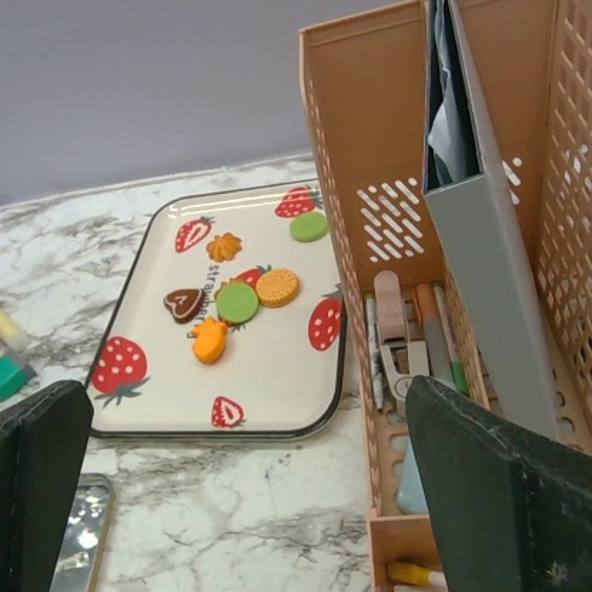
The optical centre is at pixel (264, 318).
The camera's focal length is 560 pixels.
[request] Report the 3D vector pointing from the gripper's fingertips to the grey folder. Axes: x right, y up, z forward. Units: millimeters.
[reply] 70, 59, 27
